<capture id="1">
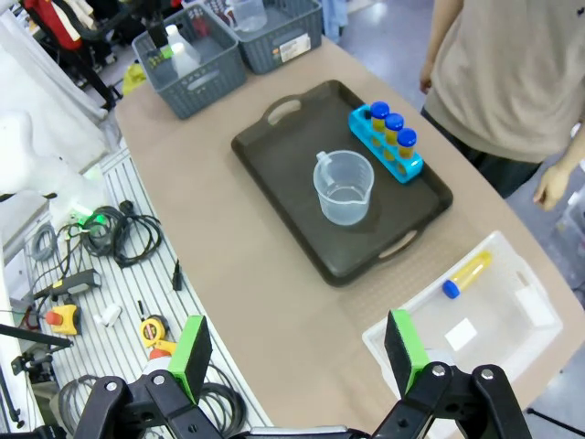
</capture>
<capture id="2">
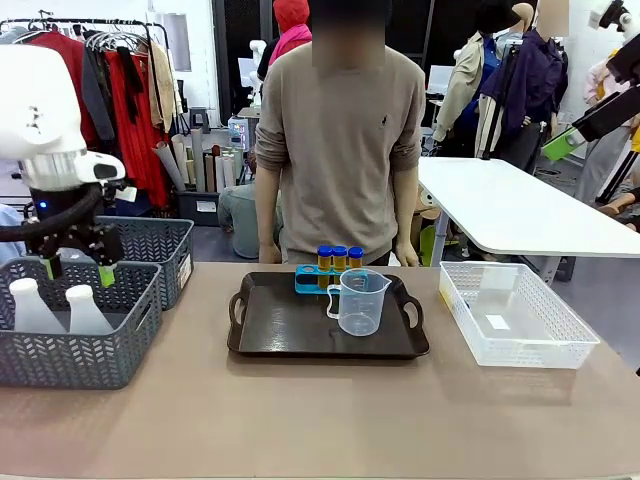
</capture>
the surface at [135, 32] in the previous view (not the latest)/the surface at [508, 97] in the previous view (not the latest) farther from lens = surface at [135, 32] in the previous view (not the latest)
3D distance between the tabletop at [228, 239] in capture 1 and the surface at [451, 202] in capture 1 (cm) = 42.6
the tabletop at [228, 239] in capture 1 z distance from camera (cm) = 63.8
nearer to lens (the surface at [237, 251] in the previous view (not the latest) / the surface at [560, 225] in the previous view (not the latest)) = surface at [237, 251] in the previous view (not the latest)
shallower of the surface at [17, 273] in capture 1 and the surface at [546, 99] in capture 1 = surface at [546, 99] in capture 1
